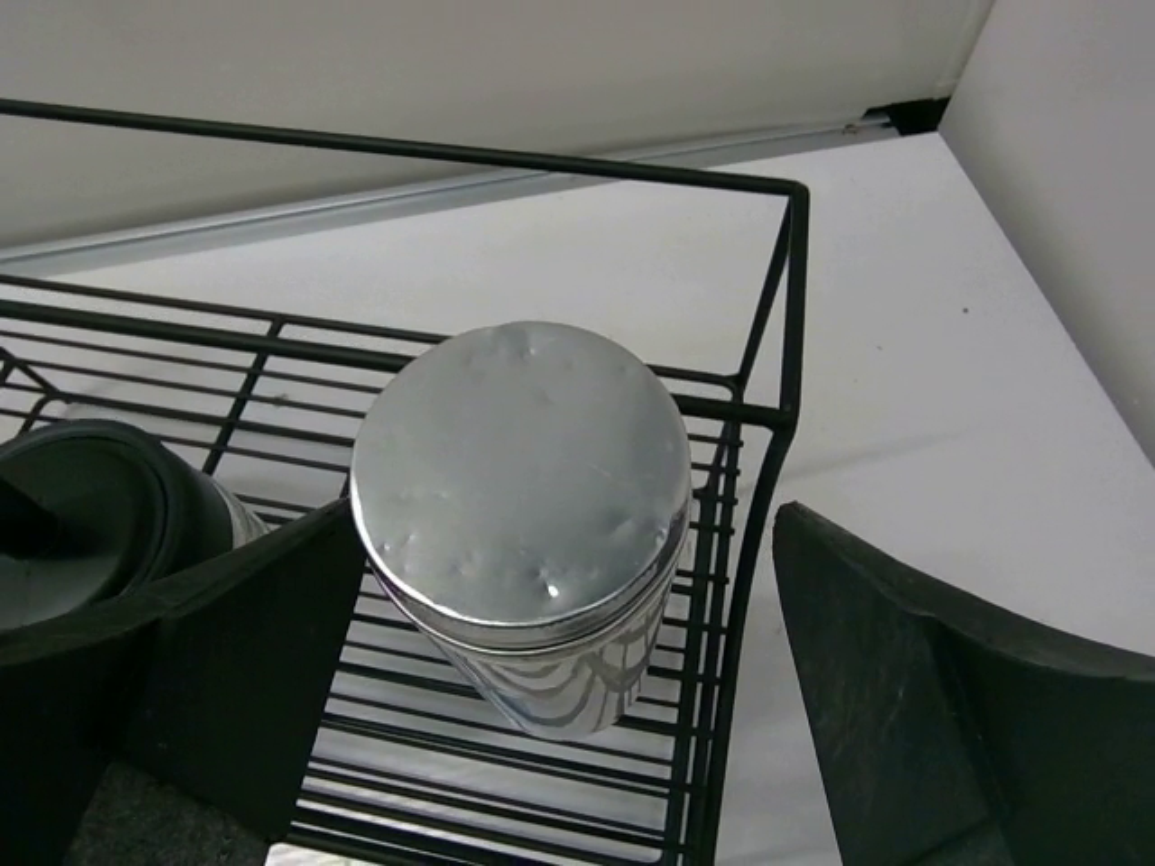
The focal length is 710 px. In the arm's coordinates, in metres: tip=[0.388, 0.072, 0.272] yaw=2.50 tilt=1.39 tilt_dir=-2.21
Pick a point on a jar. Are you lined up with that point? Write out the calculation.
Jar: pixel (518, 486)
Where the gripper would land if lowered straight down: (565, 518)
Gap right in the picture ≈ -0.003 m
Gap up in the picture ≈ -0.009 m (measured parallel to the ground, though from here the point appears above the landing spot)
Picture right, in the arm's axes = (cos(yaw), sin(yaw)) = (cos(2.50), sin(2.50)) = (-0.801, 0.598)
Picture up, in the arm's axes = (-sin(yaw), cos(yaw)) = (-0.598, -0.801)
Move = gap right · picture right + gap up · picture up = -0.003 · (-0.801, 0.598) + (-0.009) · (-0.598, -0.801) = (0.008, 0.005) m
Goal = tip + move = (0.388, 0.072) + (0.008, 0.005) = (0.396, 0.077) m
Length of the move = √(0.008² + 0.005²) = 0.009 m
Lined up (within 0.02 m)? 0.009 < 0.02, so yes
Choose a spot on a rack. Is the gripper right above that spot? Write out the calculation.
Rack: pixel (419, 776)
Where the gripper would land if lowered straight down: (565, 518)
Gap right in the picture ≈ -0.094 m
Gap up in the picture ≈ -0.034 m
Picture right, in the arm's axes = (cos(yaw), sin(yaw)) = (cos(2.50), sin(2.50)) = (-0.801, 0.598)
Picture up, in the arm's axes = (-sin(yaw), cos(yaw)) = (-0.598, -0.801)
Move = gap right · picture right + gap up · picture up = -0.094 · (-0.801, 0.598) + (-0.034) · (-0.598, -0.801) = (0.096, -0.029) m
Goal = tip + move = (0.388, 0.072) + (0.096, -0.029) = (0.484, 0.043) m
Length of the move = √(0.096² + (-0.029)²) = 0.100 m
Lined up (within 0.02 m)? 0.100 ≥ 0.02, so no
